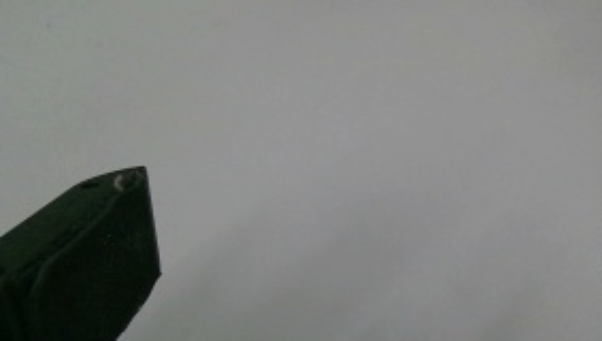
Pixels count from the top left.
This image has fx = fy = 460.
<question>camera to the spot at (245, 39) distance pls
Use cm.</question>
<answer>Around 25cm.</answer>
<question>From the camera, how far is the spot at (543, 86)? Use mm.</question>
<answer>Around 210mm.</answer>
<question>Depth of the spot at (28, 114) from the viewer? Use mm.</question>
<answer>Around 223mm.</answer>
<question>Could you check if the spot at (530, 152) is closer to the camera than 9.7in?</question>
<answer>Yes.</answer>
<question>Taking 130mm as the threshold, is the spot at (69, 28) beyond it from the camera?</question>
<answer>Yes.</answer>
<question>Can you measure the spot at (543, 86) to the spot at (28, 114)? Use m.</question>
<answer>Around 0.24m.</answer>
